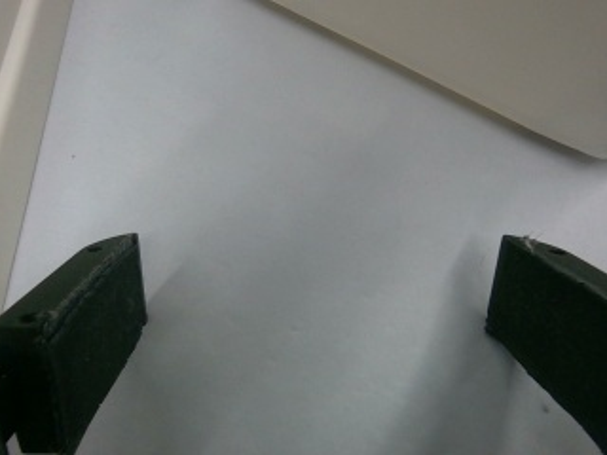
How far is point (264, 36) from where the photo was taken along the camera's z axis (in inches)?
5.81

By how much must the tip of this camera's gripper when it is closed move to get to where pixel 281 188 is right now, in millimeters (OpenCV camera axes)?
(-10, -19, 8)

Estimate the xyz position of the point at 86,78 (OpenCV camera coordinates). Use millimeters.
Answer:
(-74, -51, 136)

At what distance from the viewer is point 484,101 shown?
12.9 centimetres

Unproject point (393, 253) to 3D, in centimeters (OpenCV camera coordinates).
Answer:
(2.5, 0.7, 11.4)

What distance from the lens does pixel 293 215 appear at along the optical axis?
0.12 meters

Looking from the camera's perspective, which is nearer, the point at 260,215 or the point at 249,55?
the point at 260,215

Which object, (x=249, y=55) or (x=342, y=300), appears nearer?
(x=342, y=300)

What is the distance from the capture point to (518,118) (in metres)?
0.13

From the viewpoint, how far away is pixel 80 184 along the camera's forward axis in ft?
0.39

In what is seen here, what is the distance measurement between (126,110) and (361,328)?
0.326 feet

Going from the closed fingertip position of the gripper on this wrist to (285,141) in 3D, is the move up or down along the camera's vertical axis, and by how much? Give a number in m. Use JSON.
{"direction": "up", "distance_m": 0.034}

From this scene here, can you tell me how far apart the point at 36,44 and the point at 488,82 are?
5.55 inches

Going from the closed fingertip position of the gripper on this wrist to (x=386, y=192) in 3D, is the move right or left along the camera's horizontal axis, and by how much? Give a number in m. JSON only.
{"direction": "right", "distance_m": 0.021}

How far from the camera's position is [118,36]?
145mm

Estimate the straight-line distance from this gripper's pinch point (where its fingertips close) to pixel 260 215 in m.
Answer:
0.02

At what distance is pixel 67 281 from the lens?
0.218 ft

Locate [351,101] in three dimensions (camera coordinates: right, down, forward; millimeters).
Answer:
(16, -41, 136)

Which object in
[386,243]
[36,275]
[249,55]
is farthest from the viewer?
[249,55]

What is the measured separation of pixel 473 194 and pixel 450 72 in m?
0.04

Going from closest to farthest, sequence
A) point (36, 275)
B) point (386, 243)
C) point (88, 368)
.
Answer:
point (88, 368), point (36, 275), point (386, 243)

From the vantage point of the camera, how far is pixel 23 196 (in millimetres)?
113

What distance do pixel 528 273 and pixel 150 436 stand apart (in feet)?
0.29

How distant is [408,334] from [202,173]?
0.07 meters

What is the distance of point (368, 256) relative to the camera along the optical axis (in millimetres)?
113

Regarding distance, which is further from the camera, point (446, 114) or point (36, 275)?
point (446, 114)

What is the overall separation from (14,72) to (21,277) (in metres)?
0.06
